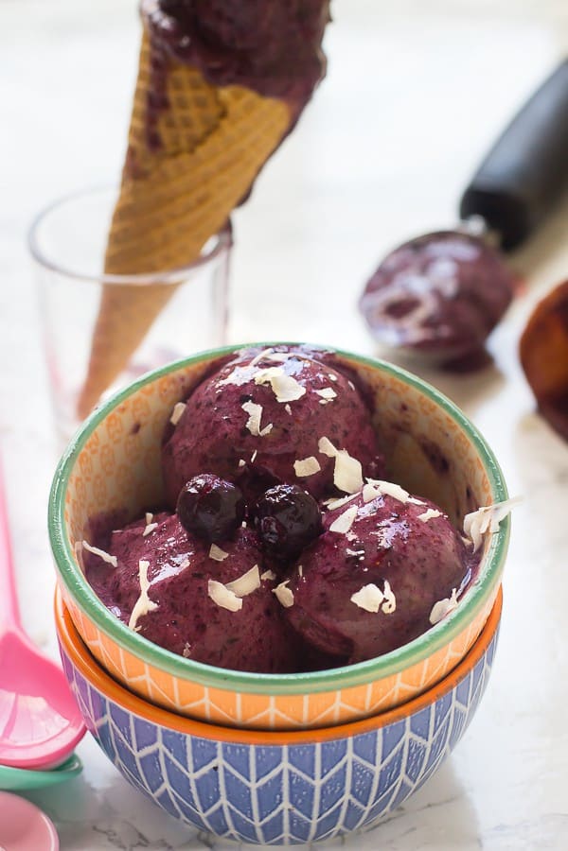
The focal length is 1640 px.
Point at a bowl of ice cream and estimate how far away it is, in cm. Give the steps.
Location: (280, 536)
Edge pixels: (53, 536), (507, 536)
Size in pixels = 507 - 53 = 454 px
Actual size: about 11.7 cm
Depth = focal length * actual size / size in pixels = 1640 * 11.7 / 454 = 42.3 cm
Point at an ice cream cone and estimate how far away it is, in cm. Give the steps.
Location: (174, 197)
Edge pixels: (80, 415), (220, 89)
Size in pixels = sqrt((220 - 80)^2 + (415 - 89)^2) = 355 px
Actual size: about 12.4 cm
Depth = focal length * actual size / size in pixels = 1640 * 12.4 / 355 = 57.3 cm
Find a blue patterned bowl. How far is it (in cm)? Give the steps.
Location: (278, 762)
Edge pixels: (104, 751), (449, 751)
Size in pixels = 449 - 104 = 345 px
Actual size: about 8.6 cm
Depth = focal length * actual size / size in pixels = 1640 * 8.6 / 345 = 40.9 cm
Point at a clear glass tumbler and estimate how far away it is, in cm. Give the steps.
Location: (131, 300)
Edge pixels: (38, 283), (225, 339)
Size in pixels = sqrt((225 - 38)^2 + (339 - 283)^2) = 195 px
Actual size: about 7.2 cm
Depth = focal length * actual size / size in pixels = 1640 * 7.2 / 195 = 60.6 cm
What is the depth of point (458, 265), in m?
0.653
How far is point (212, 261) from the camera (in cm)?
57.4
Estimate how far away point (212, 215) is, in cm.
57.7
